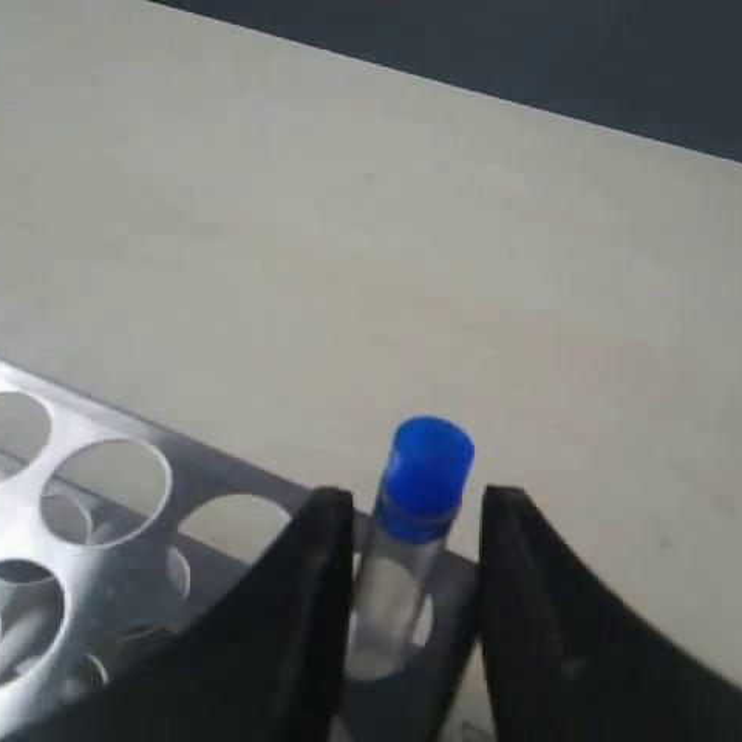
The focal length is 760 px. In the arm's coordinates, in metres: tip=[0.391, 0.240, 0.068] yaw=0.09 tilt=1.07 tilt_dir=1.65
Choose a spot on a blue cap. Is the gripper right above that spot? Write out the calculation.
Blue cap: at (430, 462)
Where the gripper would land: (419, 540)
Error right in the picture ≈ 0.000 m
Error up in the picture ≈ 0.001 m
Picture right, in the arm's axes = (cos(yaw), sin(yaw)) = (cos(0.09), sin(0.09)) = (0.996, 0.090)
Picture up, in the arm's axes = (-sin(yaw), cos(yaw)) = (-0.090, 0.996)
Move = error right * picture right + error up * picture up = 0.000 * (0.996, 0.090) + 0.001 * (-0.090, 0.996) = (0.000, 0.001) m
Goal = tip + move = (0.391, 0.240) + (0.000, 0.001) = (0.391, 0.241) m
Length of the move = sqrt(0.000^2 + 0.001^2) = 0.001 m
Lined up (within 0.02 m)? 0.001 < 0.02, so yes
